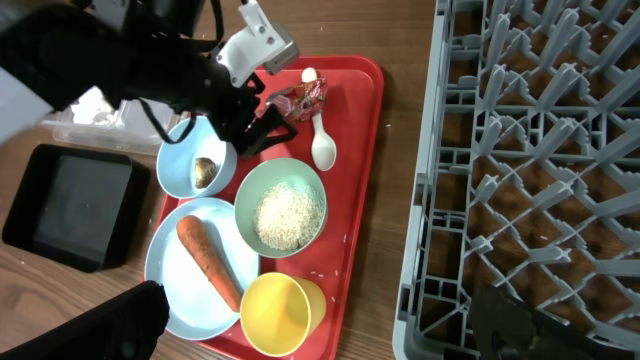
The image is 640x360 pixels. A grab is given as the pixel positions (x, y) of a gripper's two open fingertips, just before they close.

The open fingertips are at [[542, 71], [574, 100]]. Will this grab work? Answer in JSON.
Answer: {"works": true}

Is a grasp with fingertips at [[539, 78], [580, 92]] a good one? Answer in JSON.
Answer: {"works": true}

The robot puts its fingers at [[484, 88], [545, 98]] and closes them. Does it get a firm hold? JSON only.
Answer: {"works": false, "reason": "blocked"}

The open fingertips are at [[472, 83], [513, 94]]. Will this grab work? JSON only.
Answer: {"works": true}

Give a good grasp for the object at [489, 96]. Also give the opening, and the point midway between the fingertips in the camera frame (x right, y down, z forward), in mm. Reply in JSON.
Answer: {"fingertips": [[475, 85], [511, 92]], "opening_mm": 35, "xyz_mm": [181, -93, 332]}

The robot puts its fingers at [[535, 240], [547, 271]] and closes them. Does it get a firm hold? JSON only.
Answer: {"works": true}

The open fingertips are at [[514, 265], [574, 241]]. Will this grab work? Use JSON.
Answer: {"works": true}

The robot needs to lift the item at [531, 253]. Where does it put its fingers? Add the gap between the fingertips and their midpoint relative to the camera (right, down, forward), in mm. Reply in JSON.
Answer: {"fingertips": [[527, 225], [562, 289]], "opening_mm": 60, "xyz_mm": [208, 70, 294]}

